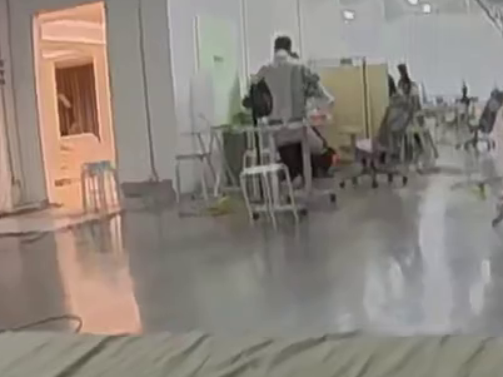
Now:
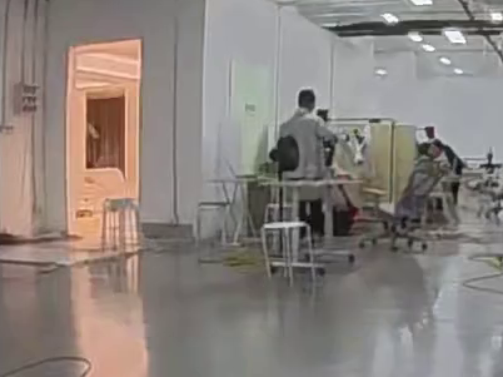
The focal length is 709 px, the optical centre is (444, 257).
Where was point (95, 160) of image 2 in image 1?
[69, 128]
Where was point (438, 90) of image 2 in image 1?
[407, 28]
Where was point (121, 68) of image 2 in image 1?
[87, 33]
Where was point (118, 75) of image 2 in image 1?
[84, 41]
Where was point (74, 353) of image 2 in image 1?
[64, 313]
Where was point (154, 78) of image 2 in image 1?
[120, 40]
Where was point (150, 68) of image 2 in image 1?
[115, 30]
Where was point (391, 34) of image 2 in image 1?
out of view
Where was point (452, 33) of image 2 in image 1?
out of view
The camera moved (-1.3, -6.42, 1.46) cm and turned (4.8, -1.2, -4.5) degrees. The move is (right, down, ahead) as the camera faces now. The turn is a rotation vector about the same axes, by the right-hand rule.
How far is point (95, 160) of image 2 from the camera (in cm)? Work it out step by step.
In image 1: (69, 128)
Lens distortion: too large to triangulate
Depth by eye ≈ 748.7 cm
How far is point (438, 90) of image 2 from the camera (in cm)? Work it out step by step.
In image 1: (407, 28)
Lens distortion: too large to triangulate
Depth by eye ≈ 753.0 cm
